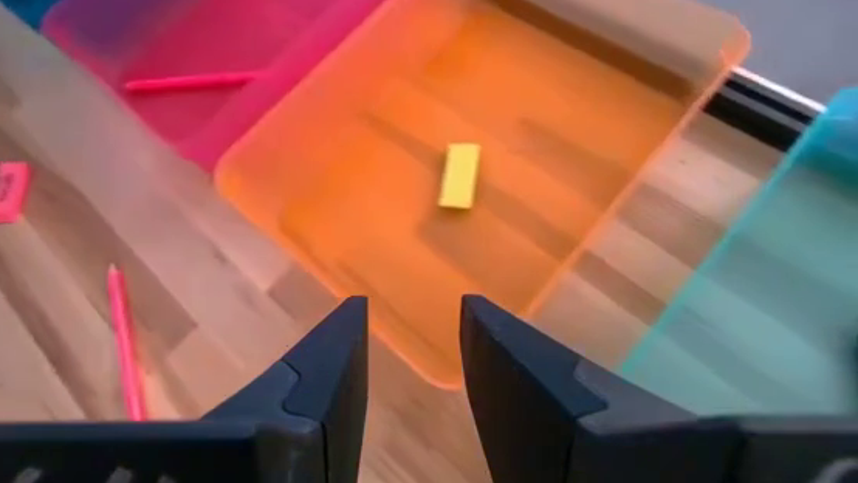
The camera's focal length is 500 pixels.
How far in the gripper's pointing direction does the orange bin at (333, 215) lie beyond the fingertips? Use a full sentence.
Projected onto the approach axis, the distance from the fingertips to the orange bin at (333, 215) comes to 22.4 centimetres.

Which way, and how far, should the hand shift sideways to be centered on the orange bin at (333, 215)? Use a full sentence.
Lining my fingers up with the orange bin at (333, 215) takes a sideways move of 3.7 centimetres to the left.

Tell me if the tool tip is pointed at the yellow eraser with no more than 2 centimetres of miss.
no

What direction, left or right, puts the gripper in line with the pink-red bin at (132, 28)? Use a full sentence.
To bring the tool in line with the pink-red bin at (132, 28), nudge it left.

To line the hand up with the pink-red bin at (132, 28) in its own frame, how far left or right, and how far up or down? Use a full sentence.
In gripper coordinates, pointing the fingers straight at the pink-red bin at (132, 28) calls for a shift of 21.7 centimetres to the left and 6.8 centimetres up.

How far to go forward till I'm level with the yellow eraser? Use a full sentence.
Counting only the direction the gripper points, the yellow eraser is ahead of the jaw tips by 22.0 centimetres.

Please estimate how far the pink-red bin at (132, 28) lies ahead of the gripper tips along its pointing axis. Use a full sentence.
The forward distance from the fingertips along the gripper's axis to the pink-red bin at (132, 28) is 36.0 centimetres.

